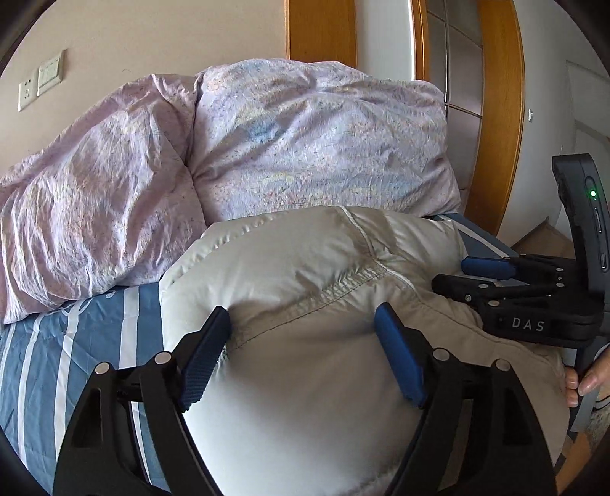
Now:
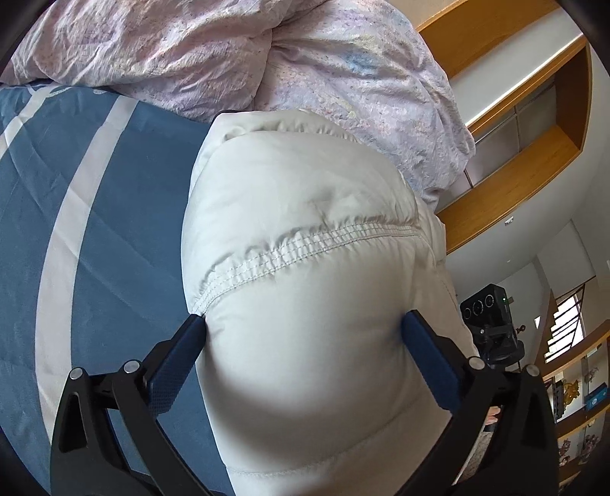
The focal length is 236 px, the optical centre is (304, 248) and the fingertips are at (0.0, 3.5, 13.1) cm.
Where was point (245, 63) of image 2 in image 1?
[179, 215]
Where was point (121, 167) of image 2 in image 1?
[146, 344]
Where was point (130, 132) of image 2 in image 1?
[143, 314]
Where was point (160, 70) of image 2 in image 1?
[132, 262]
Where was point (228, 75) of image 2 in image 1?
[175, 233]
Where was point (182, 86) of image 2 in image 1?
[154, 261]
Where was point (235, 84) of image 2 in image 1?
[185, 235]
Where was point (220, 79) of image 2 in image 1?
[172, 240]
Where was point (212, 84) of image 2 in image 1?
[170, 247]
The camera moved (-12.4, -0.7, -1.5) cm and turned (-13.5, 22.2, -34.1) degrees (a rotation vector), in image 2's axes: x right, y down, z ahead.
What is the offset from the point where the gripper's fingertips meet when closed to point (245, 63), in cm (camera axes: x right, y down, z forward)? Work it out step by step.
Match in image 1: (179, 215)
Lens distortion: large, but it has little effect on this depth
Without the rotation = (179, 215) rotated by (13.5, -22.2, 34.1) degrees = (89, 0)
Shift in x = 89 − 245 = -156 px
Pixels from centre = 89 − 304 = -215 px
Depth = (focal length × move right − pixels from centre × move ahead) / shift = (236 × (-12.4) − (-215) × (-1.5)) / (-156) = (-2926.4 − 322.5) / (-156) = -3248.9 / (-156) = 20.8 cm
Right of the camera ≈ -6.9 cm
Down from the camera ≈ -21.8 cm
From the fingertips = (right, down, depth) − fingertips = (-6.9, -21.8, 20.8) − (0.0, 3.5, 13.1) = (-6.9, -25.3, 7.7) cm
Between the fingers? no
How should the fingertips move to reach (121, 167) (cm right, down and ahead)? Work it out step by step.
Match in image 1: (146, 344)
Lens distortion: too large to triangulate
Estimated depth ≈ 14.7 cm
Right of the camera ≈ -15.7 cm
Down from the camera ≈ -6.9 cm
From the fingertips = (right, down, depth) − fingertips = (-15.7, -6.9, 14.7) − (0.0, 3.5, 13.1) = (-15.7, -10.4, 1.6) cm
Between the fingers? no
